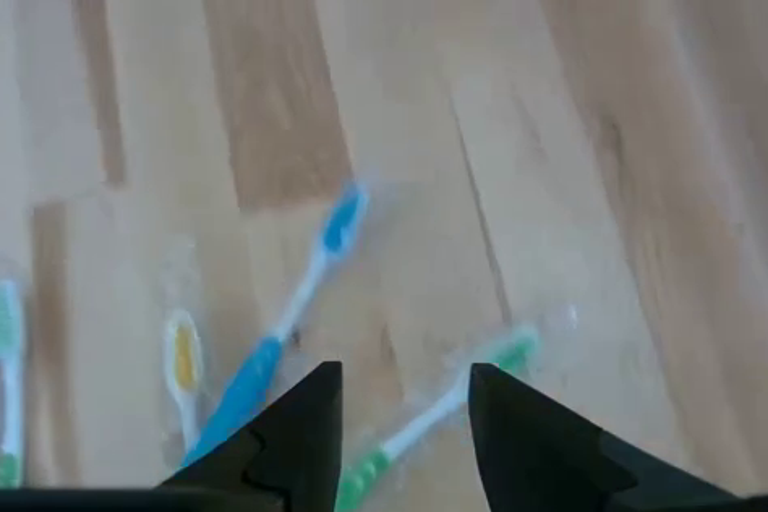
Answer: to be horizontally centred in the photo, the blue toothbrush at pixel 243,399 moves right.
Horizontal move in the image needed to bring the green toothbrush at pixel 509,354 to the blue toothbrush at pixel 243,399: left.
